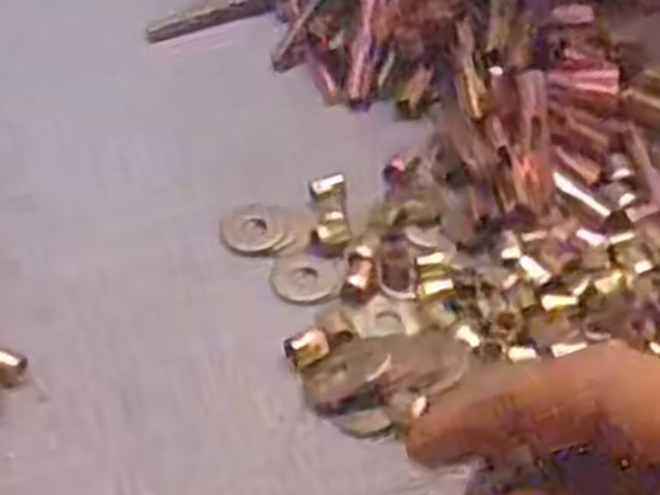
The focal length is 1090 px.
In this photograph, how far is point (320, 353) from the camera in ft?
1.052

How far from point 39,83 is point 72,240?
0.084 m

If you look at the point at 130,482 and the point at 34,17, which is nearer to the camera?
the point at 130,482

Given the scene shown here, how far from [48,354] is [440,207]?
136mm

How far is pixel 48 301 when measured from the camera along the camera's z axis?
13.23 inches

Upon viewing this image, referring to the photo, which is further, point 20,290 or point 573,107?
point 573,107

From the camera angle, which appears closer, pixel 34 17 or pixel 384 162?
pixel 384 162

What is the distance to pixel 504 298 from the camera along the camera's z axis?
32.9 cm

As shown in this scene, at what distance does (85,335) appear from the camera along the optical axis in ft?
1.074

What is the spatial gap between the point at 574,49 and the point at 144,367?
19.4 cm

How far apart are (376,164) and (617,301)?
0.101 m

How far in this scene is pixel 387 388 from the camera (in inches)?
12.16

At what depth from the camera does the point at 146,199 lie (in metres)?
0.372

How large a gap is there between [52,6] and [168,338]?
0.176 m

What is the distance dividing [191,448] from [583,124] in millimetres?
178

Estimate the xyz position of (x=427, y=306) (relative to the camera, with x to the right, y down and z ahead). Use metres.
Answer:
(0.029, 0.018, 0.330)

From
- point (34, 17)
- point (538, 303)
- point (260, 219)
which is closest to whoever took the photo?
point (538, 303)

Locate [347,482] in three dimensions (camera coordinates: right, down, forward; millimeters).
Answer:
(5, 63, 292)

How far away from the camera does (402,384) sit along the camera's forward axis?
0.309 m

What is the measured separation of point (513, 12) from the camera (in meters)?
0.399

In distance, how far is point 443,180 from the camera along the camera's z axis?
0.372 meters

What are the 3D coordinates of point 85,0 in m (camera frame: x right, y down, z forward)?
(-0.098, -0.099, 0.440)

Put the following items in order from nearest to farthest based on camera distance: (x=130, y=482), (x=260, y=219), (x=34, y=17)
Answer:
1. (x=130, y=482)
2. (x=260, y=219)
3. (x=34, y=17)
